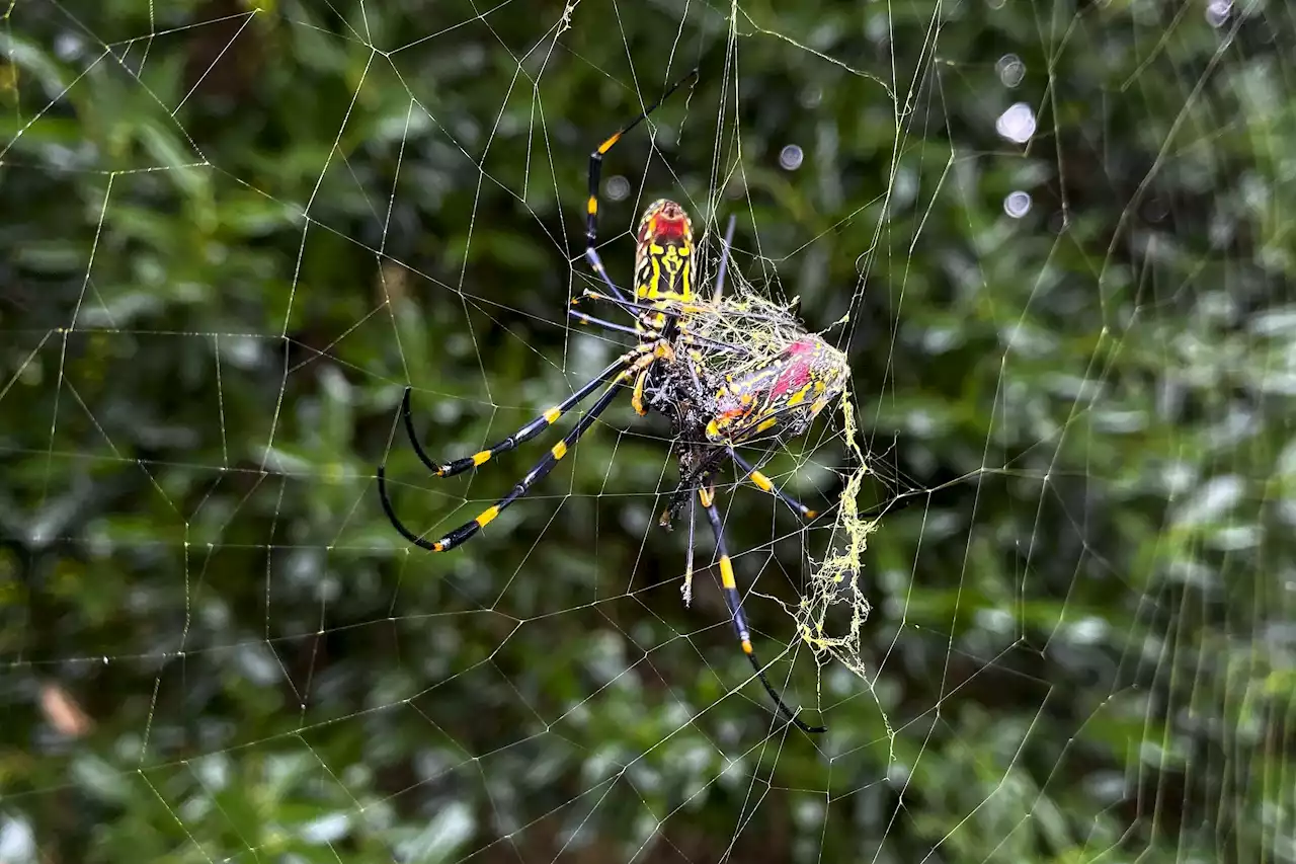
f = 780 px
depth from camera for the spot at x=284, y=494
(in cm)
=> around 14.7 centimetres
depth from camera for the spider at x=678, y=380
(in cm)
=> around 11.1 centimetres
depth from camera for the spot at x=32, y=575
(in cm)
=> around 13.5 centimetres
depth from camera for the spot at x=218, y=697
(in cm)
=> around 15.3 centimetres
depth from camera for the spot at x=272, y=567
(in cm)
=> around 15.0 centimetres
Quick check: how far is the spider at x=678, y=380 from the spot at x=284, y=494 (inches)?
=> around 3.3 inches
